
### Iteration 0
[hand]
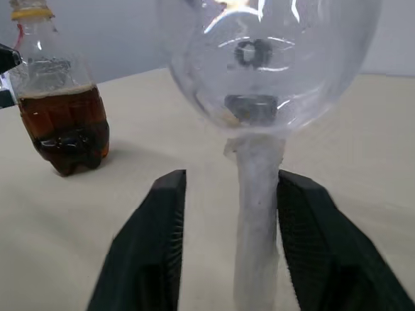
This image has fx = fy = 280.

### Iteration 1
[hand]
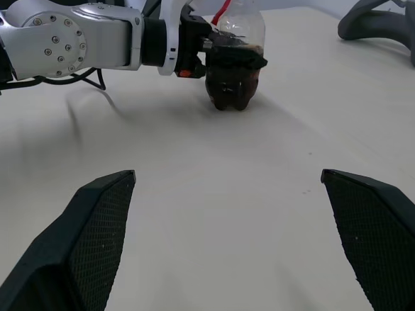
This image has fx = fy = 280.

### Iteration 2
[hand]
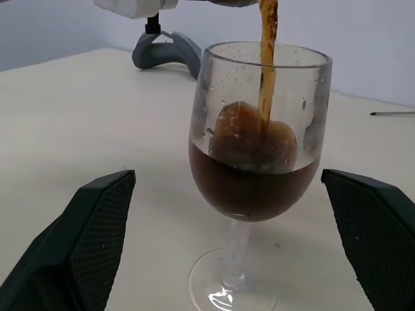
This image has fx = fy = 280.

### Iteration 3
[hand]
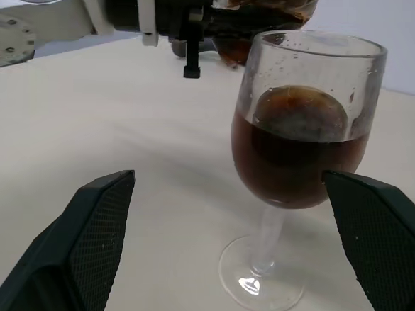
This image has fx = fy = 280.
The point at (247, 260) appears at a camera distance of 23cm.
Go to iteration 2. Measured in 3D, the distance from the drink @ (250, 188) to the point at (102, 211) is 8cm.
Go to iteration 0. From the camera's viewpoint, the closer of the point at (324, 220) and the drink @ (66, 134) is the point at (324, 220).
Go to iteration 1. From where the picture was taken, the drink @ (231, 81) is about 33cm away.
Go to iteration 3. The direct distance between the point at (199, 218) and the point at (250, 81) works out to 16cm.
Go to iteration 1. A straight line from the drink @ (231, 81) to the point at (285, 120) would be 9cm long.
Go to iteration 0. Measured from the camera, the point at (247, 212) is 9cm away.
